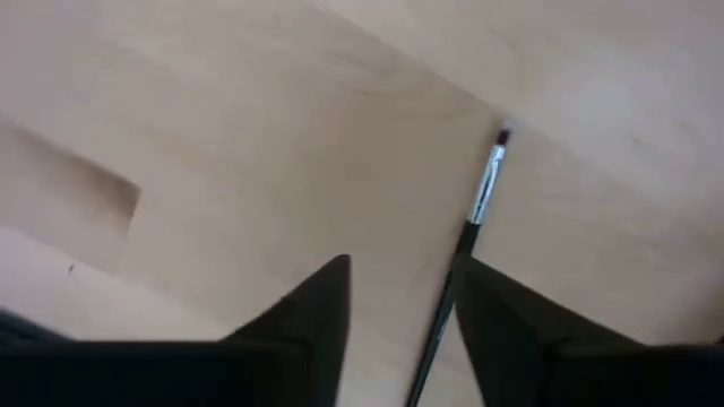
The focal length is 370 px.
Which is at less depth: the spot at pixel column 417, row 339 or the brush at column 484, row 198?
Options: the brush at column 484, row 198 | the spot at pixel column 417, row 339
the brush at column 484, row 198
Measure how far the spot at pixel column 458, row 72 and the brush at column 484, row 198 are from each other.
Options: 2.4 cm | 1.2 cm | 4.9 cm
4.9 cm
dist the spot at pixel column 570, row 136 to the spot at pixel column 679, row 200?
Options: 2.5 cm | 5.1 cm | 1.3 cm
5.1 cm
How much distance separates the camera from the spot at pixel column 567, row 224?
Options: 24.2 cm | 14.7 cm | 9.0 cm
14.7 cm
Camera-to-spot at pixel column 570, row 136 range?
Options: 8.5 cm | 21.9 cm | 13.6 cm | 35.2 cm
13.6 cm
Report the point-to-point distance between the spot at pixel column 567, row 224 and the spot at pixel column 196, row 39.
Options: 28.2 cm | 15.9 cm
15.9 cm
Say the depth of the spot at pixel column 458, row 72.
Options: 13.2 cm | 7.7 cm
13.2 cm
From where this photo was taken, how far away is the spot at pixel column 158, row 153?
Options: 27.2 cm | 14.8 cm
14.8 cm
